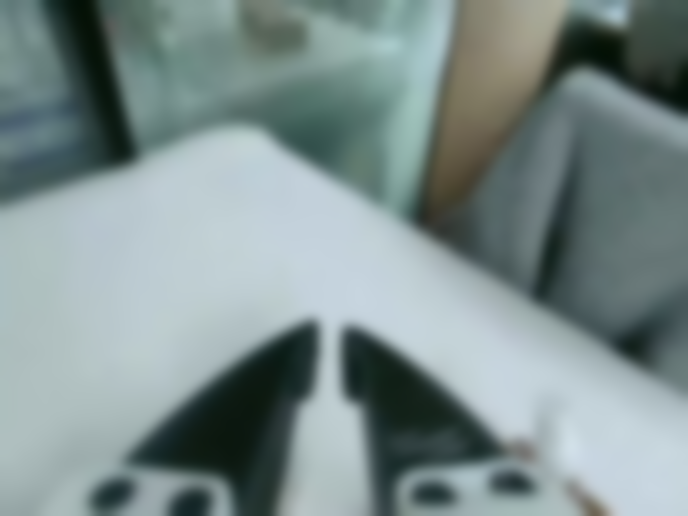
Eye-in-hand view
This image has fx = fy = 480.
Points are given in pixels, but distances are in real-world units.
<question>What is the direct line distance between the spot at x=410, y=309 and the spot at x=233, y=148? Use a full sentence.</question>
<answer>The distance separating the spot at x=410, y=309 and the spot at x=233, y=148 is roughly 30.8cm.</answer>
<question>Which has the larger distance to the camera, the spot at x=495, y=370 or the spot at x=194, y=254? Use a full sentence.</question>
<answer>Comparing how far the spot at x=495, y=370 and the spot at x=194, y=254 are from the camera, the farther is the spot at x=194, y=254.</answer>
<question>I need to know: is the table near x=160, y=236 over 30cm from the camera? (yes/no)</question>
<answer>Yes.</answer>
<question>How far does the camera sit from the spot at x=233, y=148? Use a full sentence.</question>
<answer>The distance between the lens and the spot at x=233, y=148 is 58.9cm.</answer>
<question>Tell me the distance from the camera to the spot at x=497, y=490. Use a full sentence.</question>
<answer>The z-distance from the camera to the spot at x=497, y=490 is 7.4cm.</answer>
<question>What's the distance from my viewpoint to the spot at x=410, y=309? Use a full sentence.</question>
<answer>The spot at x=410, y=309 has a depth from the camera of 43.8cm.</answer>
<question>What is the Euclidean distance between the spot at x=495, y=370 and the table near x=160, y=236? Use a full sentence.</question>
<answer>In the real scene, the spot at x=495, y=370 and the table near x=160, y=236 are separated by 33.9cm, point to point.</answer>
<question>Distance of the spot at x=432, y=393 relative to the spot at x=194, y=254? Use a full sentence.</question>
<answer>Measured in 3D, the distance from the spot at x=194, y=254 to the spot at x=432, y=393 is 40.7cm.</answer>
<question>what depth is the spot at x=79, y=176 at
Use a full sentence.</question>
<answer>The z-distance from the camera to the spot at x=79, y=176 is 58.9cm.</answer>
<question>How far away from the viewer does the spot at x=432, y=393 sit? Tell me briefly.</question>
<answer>The spot at x=432, y=393 appears at a camera distance of 10.0cm.</answer>
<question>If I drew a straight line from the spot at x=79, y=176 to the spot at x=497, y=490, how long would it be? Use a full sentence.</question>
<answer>Going straight from the spot at x=79, y=176 to the spot at x=497, y=490 covers 64.0cm.</answer>
